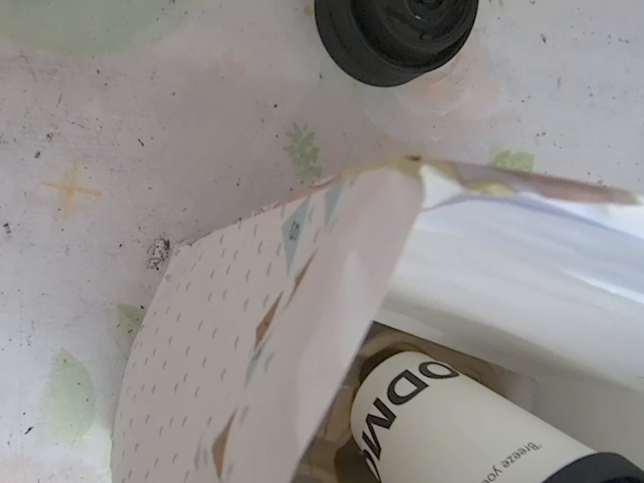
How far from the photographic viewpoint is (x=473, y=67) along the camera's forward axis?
402 millimetres

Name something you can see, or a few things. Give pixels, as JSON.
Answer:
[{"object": "pastel patterned paper gift bag", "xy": [231, 368]}]

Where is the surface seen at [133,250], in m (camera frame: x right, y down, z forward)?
(-0.109, 0.005, 0.315)

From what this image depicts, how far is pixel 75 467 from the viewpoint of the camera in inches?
11.75

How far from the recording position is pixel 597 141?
437mm

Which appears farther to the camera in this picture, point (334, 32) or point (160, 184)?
point (334, 32)

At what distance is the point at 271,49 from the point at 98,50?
0.103 m

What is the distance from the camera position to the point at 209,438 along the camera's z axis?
121mm

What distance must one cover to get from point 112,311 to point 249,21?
181 millimetres

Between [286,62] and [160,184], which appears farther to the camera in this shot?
[286,62]

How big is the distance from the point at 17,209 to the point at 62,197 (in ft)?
0.081

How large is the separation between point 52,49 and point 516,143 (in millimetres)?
301

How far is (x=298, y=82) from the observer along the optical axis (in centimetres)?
35.6

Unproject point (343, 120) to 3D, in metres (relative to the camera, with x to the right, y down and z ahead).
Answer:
(0.010, -0.071, 0.366)

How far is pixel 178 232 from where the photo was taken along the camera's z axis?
1.066ft

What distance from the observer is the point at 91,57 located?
0.311 m

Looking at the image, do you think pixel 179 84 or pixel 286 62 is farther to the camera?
pixel 286 62

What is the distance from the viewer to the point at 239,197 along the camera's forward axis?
340 millimetres
